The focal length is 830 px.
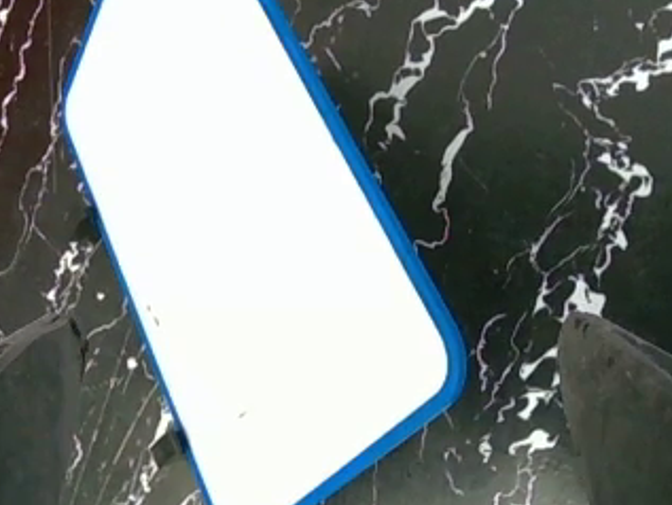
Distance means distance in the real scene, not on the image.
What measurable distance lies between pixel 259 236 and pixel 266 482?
0.378ft

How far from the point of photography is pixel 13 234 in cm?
54.8

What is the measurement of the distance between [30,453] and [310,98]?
223mm

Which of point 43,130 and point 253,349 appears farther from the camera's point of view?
point 43,130

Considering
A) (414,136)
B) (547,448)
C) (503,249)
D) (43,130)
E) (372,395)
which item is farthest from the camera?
(43,130)

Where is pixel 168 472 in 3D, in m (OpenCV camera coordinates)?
(-0.095, 0.125, 0.475)

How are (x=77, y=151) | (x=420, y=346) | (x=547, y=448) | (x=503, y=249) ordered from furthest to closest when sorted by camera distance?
1. (x=77, y=151)
2. (x=503, y=249)
3. (x=547, y=448)
4. (x=420, y=346)

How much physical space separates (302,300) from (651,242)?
7.29 inches

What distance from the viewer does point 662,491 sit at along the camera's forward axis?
0.342ft

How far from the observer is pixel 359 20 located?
19.44 inches

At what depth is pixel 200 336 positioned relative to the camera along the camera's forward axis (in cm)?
41.8

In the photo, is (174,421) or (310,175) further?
(174,421)

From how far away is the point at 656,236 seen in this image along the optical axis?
413 millimetres

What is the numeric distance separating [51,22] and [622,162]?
0.394m

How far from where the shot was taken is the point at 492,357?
42.7 centimetres

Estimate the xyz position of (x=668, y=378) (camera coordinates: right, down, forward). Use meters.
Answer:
(0.043, 0.016, 0.107)

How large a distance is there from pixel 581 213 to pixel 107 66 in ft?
0.891

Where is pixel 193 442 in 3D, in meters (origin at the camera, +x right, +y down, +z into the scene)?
(-0.074, 0.099, 0.436)

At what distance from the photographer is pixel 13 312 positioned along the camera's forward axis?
1.749 feet

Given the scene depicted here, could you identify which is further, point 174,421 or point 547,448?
point 174,421

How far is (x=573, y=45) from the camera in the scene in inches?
17.57

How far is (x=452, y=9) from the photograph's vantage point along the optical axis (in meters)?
0.474

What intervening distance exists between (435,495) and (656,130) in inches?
8.54
